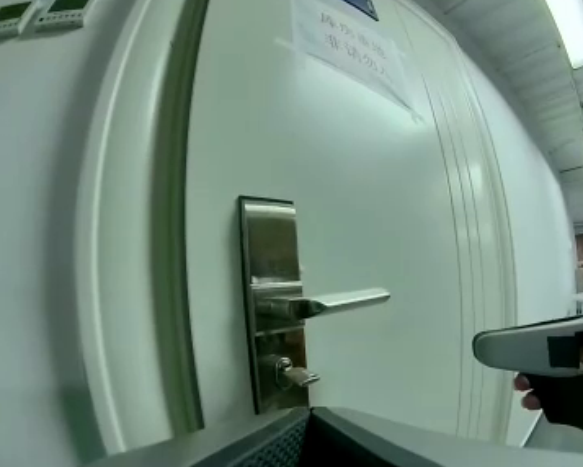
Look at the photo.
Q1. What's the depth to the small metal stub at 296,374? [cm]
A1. 23.9

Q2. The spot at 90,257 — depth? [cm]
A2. 20.8

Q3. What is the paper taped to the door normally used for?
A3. Giving a notice to people

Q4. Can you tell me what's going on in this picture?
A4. A robot or hand-held gripper's camera looks up close at a pale closed door with a metal lever lock and a paper notice in Chinese taped above it.

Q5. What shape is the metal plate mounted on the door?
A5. It is a tall, narrow rectangle.

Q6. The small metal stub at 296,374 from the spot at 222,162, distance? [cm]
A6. 25.3

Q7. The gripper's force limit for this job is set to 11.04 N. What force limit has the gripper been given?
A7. 11.04 N

